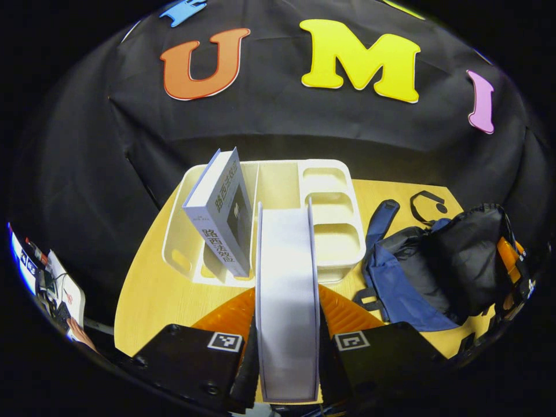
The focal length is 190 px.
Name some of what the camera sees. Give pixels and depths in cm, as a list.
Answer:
- white bookshelf (329, 232): 30.4 cm
- book (285, 254): 12.8 cm
- wooden table (152, 290): 33.1 cm

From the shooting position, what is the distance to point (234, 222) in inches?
12.00

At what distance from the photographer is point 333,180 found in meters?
0.363

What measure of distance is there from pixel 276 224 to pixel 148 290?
1.418 ft

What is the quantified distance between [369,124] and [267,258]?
527mm

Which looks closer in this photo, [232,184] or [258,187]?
[232,184]

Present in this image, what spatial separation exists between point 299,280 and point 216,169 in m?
0.226

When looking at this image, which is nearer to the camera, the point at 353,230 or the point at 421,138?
the point at 353,230

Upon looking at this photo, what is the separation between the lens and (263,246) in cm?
13.3

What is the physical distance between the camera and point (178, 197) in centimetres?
32.7

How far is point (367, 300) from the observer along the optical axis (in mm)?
306

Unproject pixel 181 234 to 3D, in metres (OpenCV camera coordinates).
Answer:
(-0.191, 0.057, 0.325)

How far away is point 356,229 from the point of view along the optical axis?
28.0 cm

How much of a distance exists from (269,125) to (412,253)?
0.559 meters

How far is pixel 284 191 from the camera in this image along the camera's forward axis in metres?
0.430

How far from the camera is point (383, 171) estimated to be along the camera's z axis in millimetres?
564

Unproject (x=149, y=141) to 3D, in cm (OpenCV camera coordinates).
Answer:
(-51.3, -29.9, 54.7)

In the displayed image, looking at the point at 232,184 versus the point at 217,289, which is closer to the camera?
the point at 232,184
